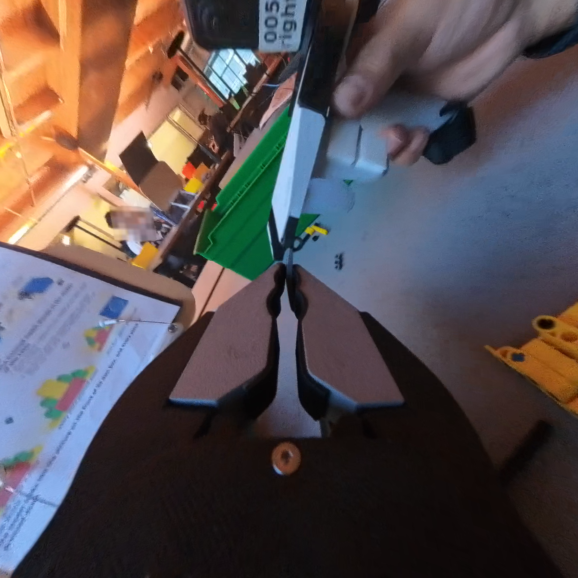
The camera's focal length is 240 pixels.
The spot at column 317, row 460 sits 5cm from the camera.
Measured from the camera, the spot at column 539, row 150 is 17cm away.
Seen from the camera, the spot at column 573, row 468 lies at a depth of 9cm.
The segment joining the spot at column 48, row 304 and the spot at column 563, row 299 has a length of 49cm.
